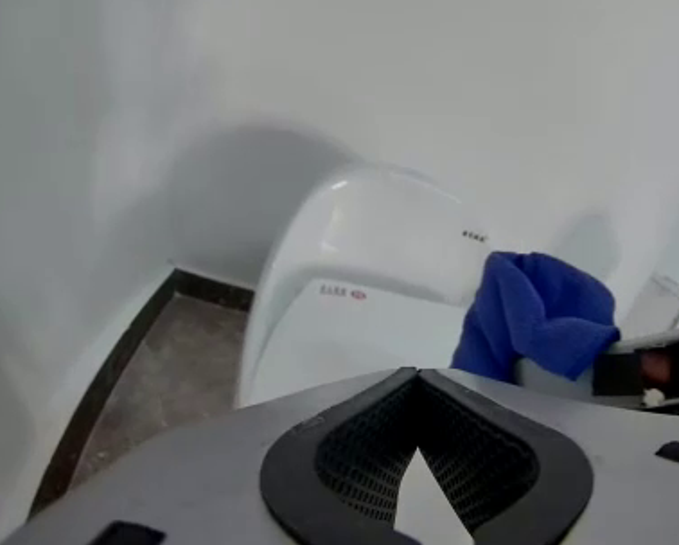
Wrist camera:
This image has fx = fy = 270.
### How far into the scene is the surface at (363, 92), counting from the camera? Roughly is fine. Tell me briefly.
The surface at (363, 92) is at a depth of 58 centimetres.

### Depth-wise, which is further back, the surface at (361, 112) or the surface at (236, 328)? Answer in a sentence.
In this photo, of the surface at (361, 112) and the surface at (236, 328), the more distant one is the surface at (236, 328).

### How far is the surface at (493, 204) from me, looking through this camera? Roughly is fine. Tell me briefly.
The surface at (493, 204) sits 72 centimetres from the camera.

